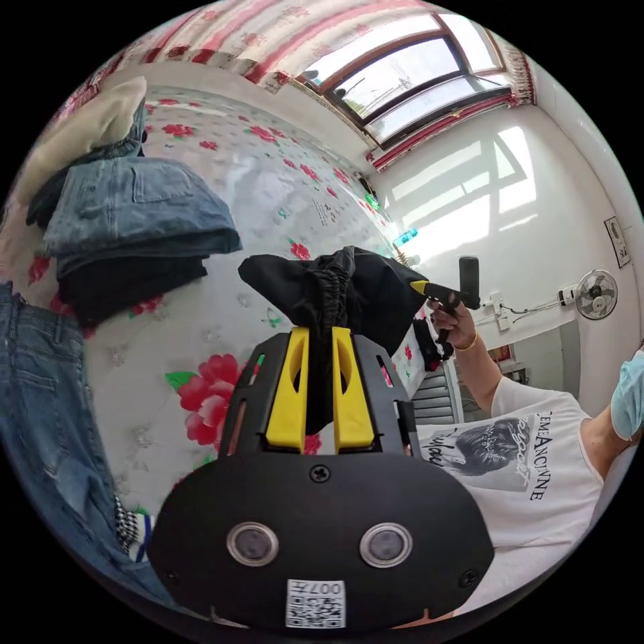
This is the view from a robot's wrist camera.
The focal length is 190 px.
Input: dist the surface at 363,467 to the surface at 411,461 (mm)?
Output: 16mm.
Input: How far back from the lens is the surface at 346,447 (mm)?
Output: 61mm.
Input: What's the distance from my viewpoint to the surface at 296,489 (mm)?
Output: 42mm.
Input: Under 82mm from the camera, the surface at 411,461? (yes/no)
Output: Yes.
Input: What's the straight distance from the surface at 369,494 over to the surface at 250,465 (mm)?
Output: 37mm.
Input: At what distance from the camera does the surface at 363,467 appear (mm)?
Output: 48mm.
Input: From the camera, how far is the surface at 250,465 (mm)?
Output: 47mm.
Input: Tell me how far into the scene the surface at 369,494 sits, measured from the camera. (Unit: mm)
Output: 40mm.
